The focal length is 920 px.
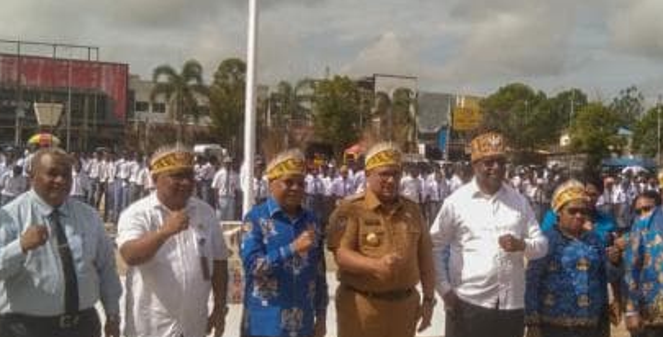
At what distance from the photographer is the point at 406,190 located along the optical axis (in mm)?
22962

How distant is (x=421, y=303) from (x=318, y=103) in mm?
45355

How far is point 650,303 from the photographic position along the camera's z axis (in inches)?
212

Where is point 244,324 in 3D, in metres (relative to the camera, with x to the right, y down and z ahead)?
(-0.45, 0.81, 4.76)

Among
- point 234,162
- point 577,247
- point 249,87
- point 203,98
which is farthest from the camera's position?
point 203,98

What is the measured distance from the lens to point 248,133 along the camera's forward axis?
37.7 feet

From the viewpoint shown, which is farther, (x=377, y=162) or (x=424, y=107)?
(x=424, y=107)

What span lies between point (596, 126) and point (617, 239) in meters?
53.8

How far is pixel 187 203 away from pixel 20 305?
0.99 m

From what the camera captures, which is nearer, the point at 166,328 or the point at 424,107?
the point at 166,328

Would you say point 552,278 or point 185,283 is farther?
point 552,278

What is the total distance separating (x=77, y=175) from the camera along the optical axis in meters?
20.5

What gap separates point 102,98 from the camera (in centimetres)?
5678

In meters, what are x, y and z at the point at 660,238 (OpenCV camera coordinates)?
(1.96, 0.41, 5.43)

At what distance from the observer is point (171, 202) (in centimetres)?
467

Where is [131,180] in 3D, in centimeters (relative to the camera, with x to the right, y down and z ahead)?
(-482, 30, 2247)

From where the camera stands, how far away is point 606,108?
59.3 meters

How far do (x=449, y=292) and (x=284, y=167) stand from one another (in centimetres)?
121

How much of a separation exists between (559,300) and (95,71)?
54089mm

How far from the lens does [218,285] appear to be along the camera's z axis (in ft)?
16.0

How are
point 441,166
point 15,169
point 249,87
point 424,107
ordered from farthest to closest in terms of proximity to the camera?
point 424,107
point 441,166
point 15,169
point 249,87

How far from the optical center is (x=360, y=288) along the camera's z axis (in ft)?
15.7

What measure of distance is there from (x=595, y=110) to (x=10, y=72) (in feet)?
116
